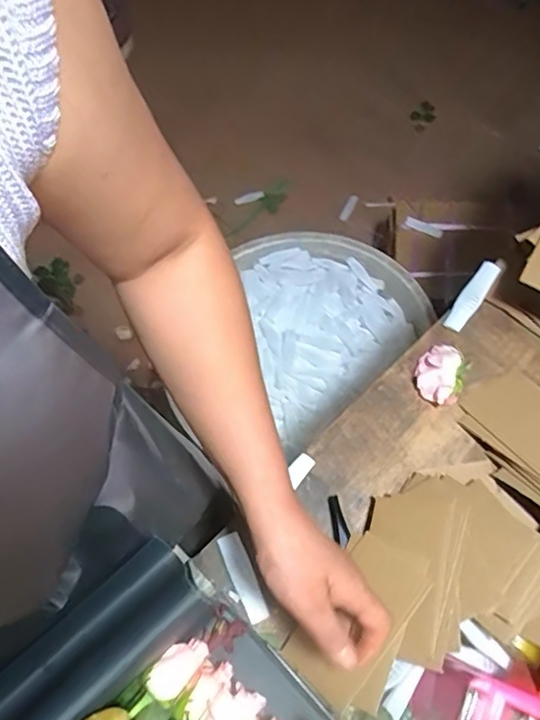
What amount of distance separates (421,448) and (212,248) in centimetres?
31.6

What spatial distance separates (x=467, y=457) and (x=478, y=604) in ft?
0.573

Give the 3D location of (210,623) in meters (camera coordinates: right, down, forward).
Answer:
(-0.048, 0.213, 0.428)

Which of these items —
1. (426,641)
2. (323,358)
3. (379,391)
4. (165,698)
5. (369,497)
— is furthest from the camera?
(323,358)

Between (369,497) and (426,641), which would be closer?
(426,641)

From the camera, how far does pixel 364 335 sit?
3.828 ft

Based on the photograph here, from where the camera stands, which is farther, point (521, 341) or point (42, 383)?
point (521, 341)

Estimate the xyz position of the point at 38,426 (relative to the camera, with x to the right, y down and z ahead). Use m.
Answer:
(-0.096, 0.029, 0.241)

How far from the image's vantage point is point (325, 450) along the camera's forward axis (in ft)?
1.916

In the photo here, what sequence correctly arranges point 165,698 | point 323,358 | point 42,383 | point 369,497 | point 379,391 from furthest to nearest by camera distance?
point 323,358, point 379,391, point 369,497, point 165,698, point 42,383

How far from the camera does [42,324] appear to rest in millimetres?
231

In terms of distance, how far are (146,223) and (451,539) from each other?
35.3cm

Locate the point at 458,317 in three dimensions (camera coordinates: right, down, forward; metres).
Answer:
(0.222, -0.047, 0.647)

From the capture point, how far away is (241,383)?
399mm

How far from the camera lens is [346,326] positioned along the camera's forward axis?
3.845ft

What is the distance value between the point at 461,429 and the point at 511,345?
0.116 meters

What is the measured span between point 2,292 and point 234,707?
317 millimetres

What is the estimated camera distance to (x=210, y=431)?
40.3 centimetres

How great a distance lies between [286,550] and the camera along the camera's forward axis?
38.2cm

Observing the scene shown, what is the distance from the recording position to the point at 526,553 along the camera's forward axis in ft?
1.486

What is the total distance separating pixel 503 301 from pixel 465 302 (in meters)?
0.045

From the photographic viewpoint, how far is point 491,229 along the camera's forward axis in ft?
4.212

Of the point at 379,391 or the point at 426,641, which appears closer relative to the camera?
the point at 426,641
